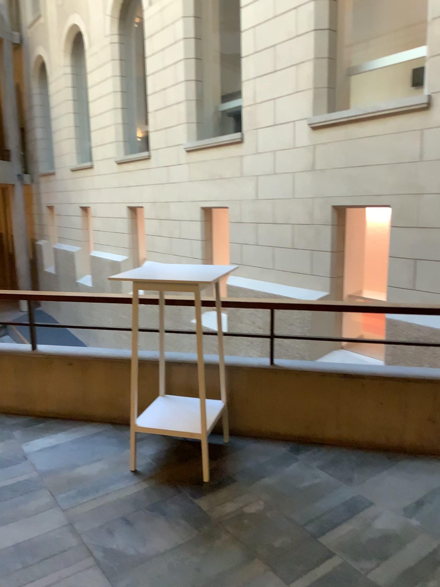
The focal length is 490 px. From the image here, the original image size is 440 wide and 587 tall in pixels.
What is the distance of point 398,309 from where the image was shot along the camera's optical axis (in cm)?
305

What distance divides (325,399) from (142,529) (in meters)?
1.42

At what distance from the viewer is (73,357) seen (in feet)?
11.7

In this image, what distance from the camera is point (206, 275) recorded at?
280cm

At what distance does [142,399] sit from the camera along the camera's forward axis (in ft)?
10.9

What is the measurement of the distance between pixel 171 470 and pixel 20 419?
4.61 feet

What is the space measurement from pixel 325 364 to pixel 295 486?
83 centimetres

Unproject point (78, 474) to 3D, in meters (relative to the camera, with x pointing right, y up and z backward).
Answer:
(-0.82, -1.09, -2.84)

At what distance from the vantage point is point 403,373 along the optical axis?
306cm

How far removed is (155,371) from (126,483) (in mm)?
835

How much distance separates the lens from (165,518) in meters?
2.44

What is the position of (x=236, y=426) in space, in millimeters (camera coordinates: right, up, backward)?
(116, -955, -3338)

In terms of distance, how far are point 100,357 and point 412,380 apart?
212 centimetres

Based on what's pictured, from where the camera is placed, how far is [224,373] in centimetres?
332

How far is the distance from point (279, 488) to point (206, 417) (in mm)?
561

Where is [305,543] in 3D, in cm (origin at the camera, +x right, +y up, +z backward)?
(40, -119, -227)

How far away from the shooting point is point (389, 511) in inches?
97.5

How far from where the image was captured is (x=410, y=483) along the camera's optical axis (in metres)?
2.71
